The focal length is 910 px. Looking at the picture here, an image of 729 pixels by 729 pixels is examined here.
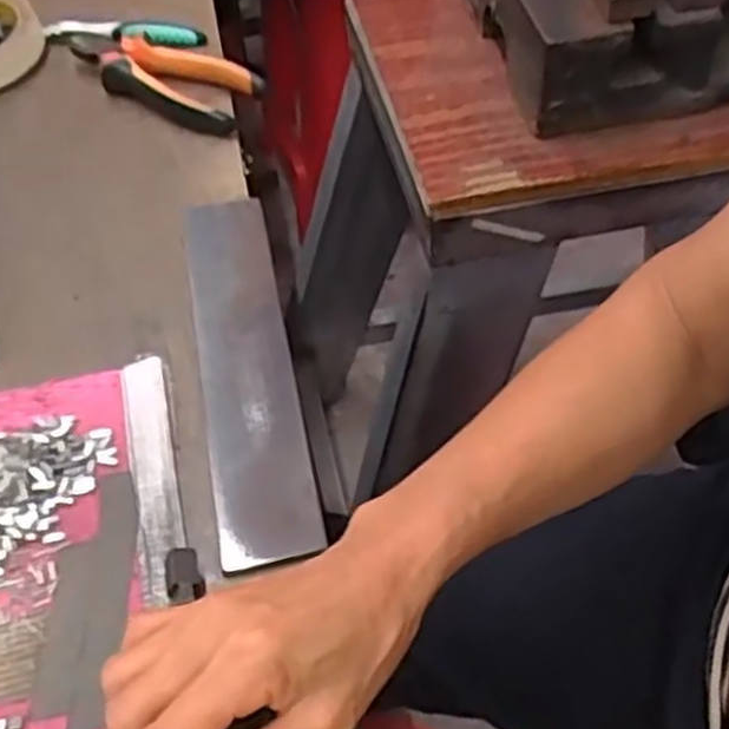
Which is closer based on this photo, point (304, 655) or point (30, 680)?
point (304, 655)

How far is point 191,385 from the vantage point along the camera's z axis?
49.3 centimetres

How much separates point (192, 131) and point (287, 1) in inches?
36.92

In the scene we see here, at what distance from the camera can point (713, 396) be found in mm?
448

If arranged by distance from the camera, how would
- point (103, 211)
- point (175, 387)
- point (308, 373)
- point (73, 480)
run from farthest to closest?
point (308, 373) > point (103, 211) > point (175, 387) > point (73, 480)

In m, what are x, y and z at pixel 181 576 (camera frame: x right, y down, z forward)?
(-0.081, 0.094, 0.406)

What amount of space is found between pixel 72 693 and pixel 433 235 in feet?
1.28

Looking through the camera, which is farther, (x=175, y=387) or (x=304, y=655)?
(x=175, y=387)

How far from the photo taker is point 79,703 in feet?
1.25

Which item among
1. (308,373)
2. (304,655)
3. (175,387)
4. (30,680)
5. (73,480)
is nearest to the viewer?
(304,655)

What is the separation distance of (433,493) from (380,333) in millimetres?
885

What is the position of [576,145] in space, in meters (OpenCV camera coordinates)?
(0.154, -0.159, 0.653)

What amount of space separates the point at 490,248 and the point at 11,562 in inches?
15.78

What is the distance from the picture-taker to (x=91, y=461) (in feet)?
1.48

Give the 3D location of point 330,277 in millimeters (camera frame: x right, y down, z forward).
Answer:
(-38, -99, 1036)

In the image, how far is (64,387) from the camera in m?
0.48

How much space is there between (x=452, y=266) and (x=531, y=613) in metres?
0.26

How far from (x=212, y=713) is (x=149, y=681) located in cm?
3.4

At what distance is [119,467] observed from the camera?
45.0 centimetres

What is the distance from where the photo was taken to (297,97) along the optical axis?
1.58 m

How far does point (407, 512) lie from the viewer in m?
0.38

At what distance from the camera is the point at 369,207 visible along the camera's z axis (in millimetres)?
970

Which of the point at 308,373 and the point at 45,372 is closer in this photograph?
the point at 45,372
